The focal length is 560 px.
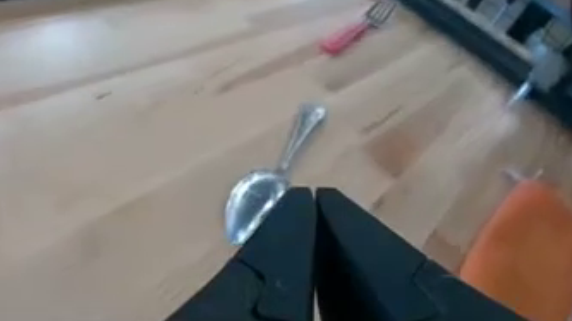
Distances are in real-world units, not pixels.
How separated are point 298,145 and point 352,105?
10.5cm

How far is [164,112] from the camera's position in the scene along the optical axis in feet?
1.22

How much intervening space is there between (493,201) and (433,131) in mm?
87

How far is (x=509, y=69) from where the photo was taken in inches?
29.19

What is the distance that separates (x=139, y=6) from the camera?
45.5cm

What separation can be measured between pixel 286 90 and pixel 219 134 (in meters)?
0.10

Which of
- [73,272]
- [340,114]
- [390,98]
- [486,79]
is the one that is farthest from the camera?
[486,79]

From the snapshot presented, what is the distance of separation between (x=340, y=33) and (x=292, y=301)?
565 mm

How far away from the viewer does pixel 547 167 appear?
594 millimetres

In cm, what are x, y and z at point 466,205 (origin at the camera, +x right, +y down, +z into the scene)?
(14.8, 3.6, 46.4)

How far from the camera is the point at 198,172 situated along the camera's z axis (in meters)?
0.35

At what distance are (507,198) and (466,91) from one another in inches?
8.36

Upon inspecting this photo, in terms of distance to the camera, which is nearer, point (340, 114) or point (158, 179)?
point (158, 179)

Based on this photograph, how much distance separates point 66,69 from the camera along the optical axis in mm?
358

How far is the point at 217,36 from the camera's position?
1.561 feet

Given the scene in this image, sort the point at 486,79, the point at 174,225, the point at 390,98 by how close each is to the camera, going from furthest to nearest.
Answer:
the point at 486,79, the point at 390,98, the point at 174,225

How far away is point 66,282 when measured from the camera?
0.26m

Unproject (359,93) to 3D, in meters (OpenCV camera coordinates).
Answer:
(0.069, -0.063, 0.521)

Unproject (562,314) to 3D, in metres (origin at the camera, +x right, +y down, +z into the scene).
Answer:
(0.183, 0.102, 0.378)

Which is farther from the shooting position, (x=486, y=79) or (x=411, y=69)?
(x=486, y=79)

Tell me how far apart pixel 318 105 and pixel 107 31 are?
18.0 centimetres

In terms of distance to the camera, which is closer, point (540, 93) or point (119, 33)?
point (119, 33)

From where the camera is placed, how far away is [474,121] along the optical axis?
594 millimetres
